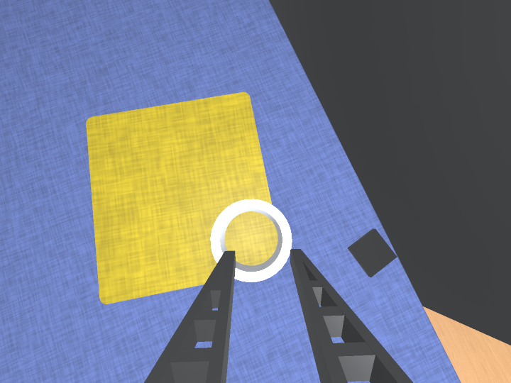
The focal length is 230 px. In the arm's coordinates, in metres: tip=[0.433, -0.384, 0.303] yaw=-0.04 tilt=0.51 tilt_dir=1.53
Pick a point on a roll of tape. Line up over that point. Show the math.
Roll of tape: at (260, 269)
Spot straight below the gripper: (254, 238)
Gap right in the image ~ 0.005 m
Gap up in the image ~ -0.037 m
Image right, in the arm's axes = (cos(yaw), sin(yaw)) = (cos(-0.04), sin(-0.04)) = (0.999, -0.040)
Image up, in the arm's axes = (-sin(yaw), cos(yaw)) = (0.040, 0.999)
Move = gap right * image right + gap up * image up = 0.005 * (0.999, -0.040) + (-0.037) * (0.040, 0.999) = (0.004, -0.037) m
New position = tip + move = (0.433, -0.384) + (0.004, -0.037) = (0.437, -0.421) m
Length of the move = sqrt(0.004**2 + (-0.037)**2) = 0.037 m
Lined up already (within 0.02 m)? 0.037 >= 0.02, so no
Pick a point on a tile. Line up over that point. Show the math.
Tile: at (372, 252)
Spot straight below the gripper: (254, 238)
Gap right in the image ~ 0.164 m
Gap up in the image ~ -0.024 m
Image right, in the arm's axes = (cos(yaw), sin(yaw)) = (cos(-0.04), sin(-0.04)) = (0.999, -0.040)
Image up, in the arm's axes = (-sin(yaw), cos(yaw)) = (0.040, 0.999)
Move = gap right * image right + gap up * image up = 0.164 * (0.999, -0.040) + (-0.024) * (0.040, 0.999) = (0.163, -0.031) m
New position = tip + move = (0.433, -0.384) + (0.163, -0.031) = (0.596, -0.415) m
Length of the move = sqrt(0.163**2 + (-0.031)**2) = 0.166 m
Lined up already (within 0.02 m)? 0.166 >= 0.02, so no
